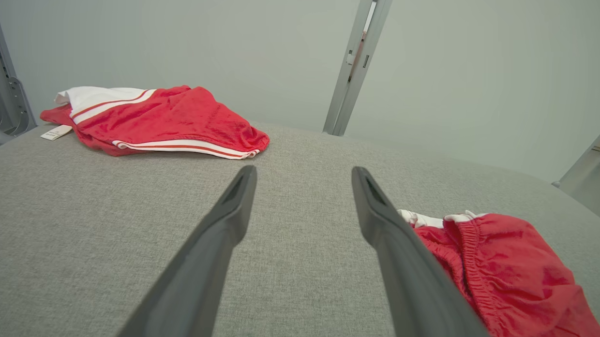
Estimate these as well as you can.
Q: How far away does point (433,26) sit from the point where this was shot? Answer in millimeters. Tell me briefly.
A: 629 millimeters or so.
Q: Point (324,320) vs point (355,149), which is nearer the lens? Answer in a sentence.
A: It's point (324,320).
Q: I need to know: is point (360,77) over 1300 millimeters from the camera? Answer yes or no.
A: No.
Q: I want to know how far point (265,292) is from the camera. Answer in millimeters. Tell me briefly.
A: 191 millimeters from the camera.
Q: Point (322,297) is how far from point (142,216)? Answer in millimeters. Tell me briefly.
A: About 180 millimeters.
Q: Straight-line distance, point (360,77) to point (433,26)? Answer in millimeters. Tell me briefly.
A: 229 millimeters or so.
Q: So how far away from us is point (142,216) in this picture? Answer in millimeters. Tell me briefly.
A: Somewhere near 218 millimeters.
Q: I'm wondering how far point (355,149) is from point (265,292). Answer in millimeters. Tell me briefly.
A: About 305 millimeters.
